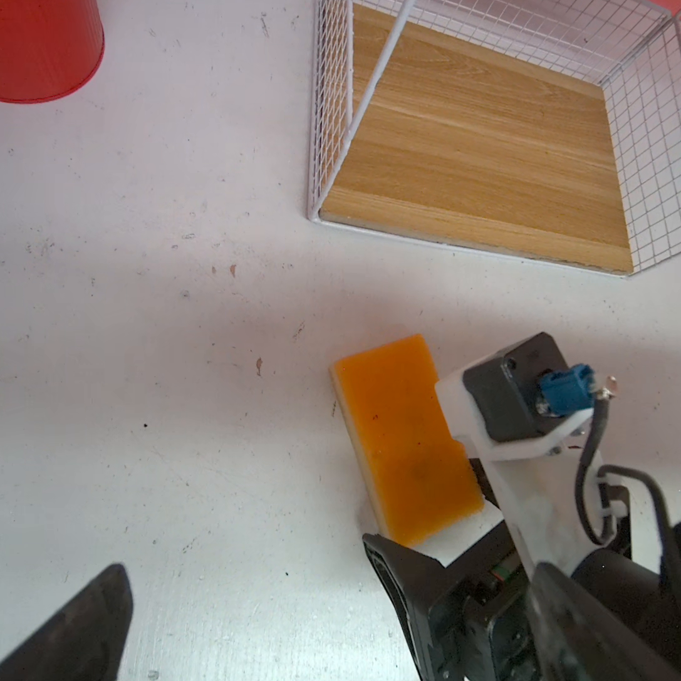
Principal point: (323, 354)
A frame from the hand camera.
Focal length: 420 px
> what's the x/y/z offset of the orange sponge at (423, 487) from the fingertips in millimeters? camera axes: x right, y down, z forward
(61, 30, 173)
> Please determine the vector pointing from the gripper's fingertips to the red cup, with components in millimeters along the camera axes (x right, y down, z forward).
(-173, -212, 137)
